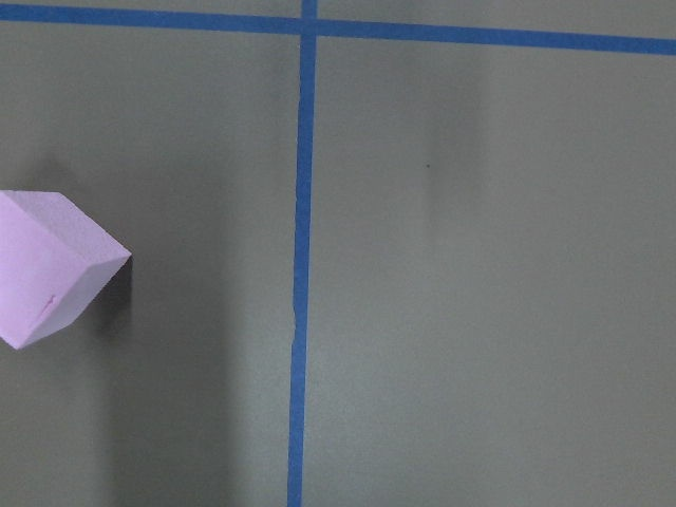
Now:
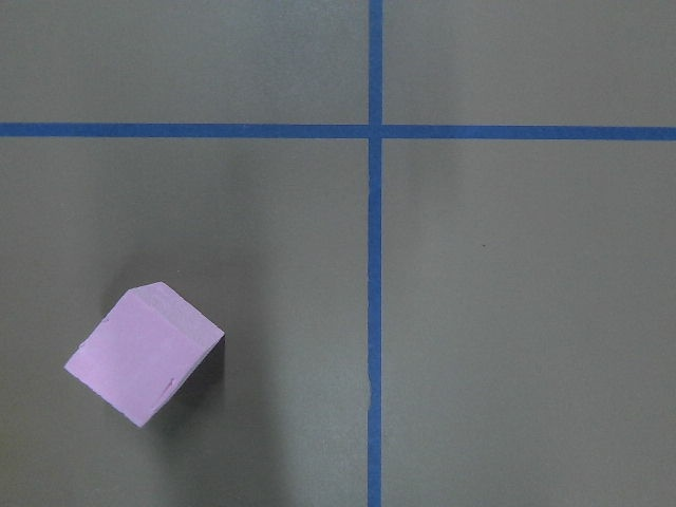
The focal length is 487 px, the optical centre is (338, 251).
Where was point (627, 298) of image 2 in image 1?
[586, 232]
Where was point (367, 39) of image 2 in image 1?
out of view
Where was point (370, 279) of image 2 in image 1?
[298, 199]
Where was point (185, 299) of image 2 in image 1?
[87, 214]
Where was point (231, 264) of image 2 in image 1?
[140, 176]
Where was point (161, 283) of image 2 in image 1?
[57, 193]
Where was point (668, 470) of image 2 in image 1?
[616, 421]
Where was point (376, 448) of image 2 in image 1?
[300, 386]
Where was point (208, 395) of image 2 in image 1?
[114, 322]
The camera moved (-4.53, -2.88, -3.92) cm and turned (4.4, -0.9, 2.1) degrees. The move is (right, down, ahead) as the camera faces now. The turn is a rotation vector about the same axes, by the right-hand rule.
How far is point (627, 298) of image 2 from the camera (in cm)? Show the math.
Match in image 1: (586, 232)
Lens distortion: small
Without the rotation = (586, 232) rotated by (-4.4, 0.9, -2.1) degrees = (595, 260)
Parallax in y = 260 − 298 = -38 px
Pixels from centre = 260 − 251 = 9 px
Depth = (focal length × move down − pixels from centre × move ahead) / parallax = (487 × (-2.88) − 9 × (-3.92)) / (-38) = (-1402.56 − (-35.28)) / (-38) = -1367.28 / (-38) = 36.0 cm
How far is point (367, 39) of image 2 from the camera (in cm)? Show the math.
Match in image 1: out of view, so can't triangulate
Depth ≈ 35.4 cm
